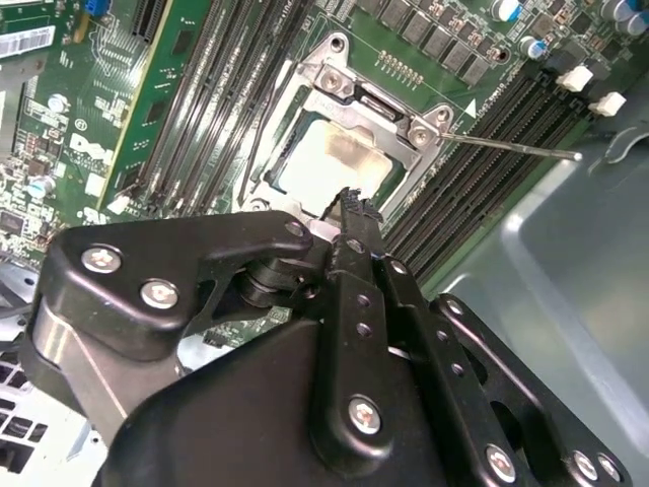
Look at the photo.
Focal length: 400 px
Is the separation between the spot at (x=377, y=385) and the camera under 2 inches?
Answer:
no
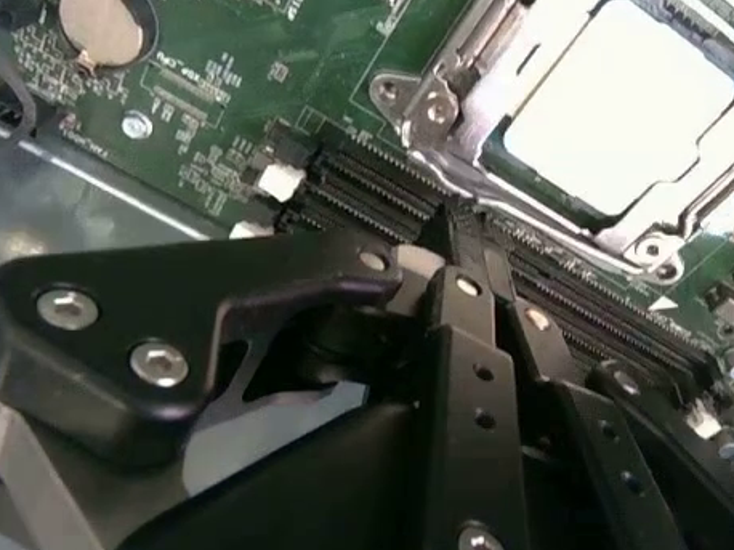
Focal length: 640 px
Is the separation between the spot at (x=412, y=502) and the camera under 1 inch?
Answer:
no
